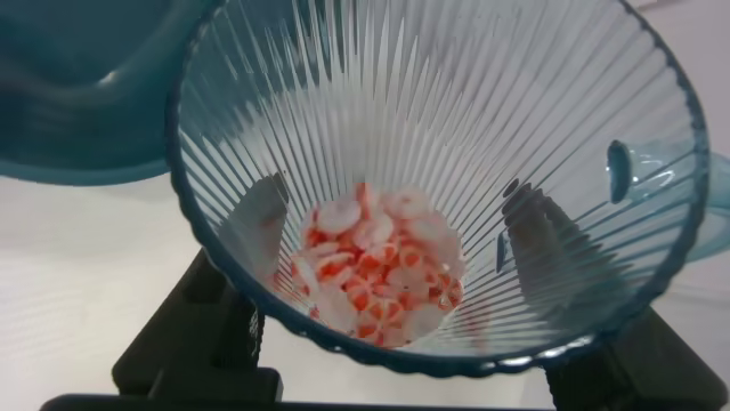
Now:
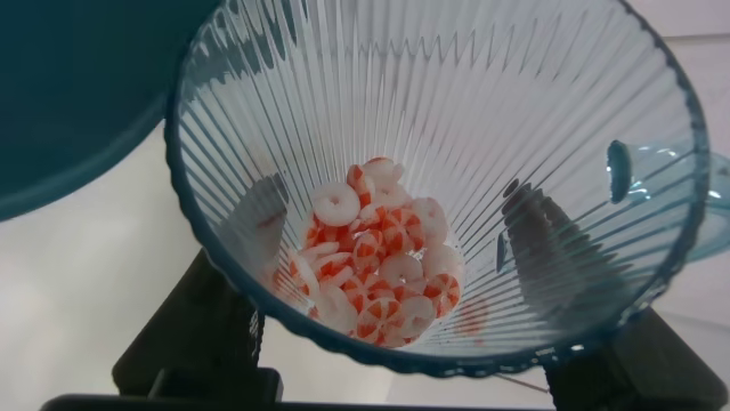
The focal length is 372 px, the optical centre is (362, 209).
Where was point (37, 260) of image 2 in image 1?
[184, 235]
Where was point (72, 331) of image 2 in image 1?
hidden
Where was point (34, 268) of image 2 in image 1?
[183, 240]
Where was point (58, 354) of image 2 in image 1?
hidden
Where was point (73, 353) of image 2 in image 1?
hidden
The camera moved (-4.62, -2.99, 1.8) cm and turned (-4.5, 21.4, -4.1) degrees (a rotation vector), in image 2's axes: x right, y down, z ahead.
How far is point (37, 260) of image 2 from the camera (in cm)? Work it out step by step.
Match in image 1: (184, 235)
Lens distortion: small
Without the rotation = (184, 235) rotated by (4.5, -21.4, 4.1) degrees = (-37, 186)
Shift in x = -37 - 37 = -74 px
Pixels from centre = -37 - 362 = -399 px
Depth = (focal length × move right - pixels from centre × move ahead) / shift = (372 × (-4.62) - (-399) × 1.8) / (-74) = (-1718.64 - (-718.2)) / (-74) = -1000.44 / (-74) = 13.5 cm
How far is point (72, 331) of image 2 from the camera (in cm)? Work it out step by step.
Match in image 1: hidden, so can't triangulate
Depth ≈ 15.7 cm
